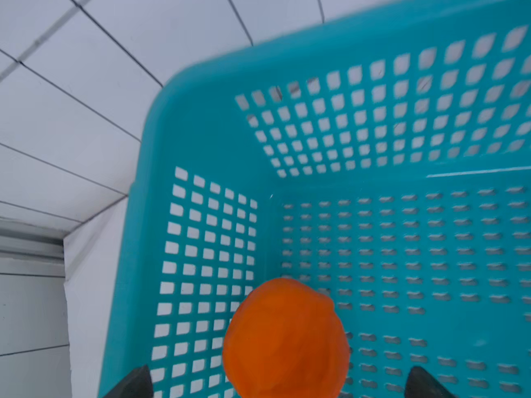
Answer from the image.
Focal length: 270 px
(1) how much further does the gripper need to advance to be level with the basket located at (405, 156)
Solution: Around 11.3 cm to go.
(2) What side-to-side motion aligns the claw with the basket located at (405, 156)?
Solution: My estimate is 8.6 cm to the right.
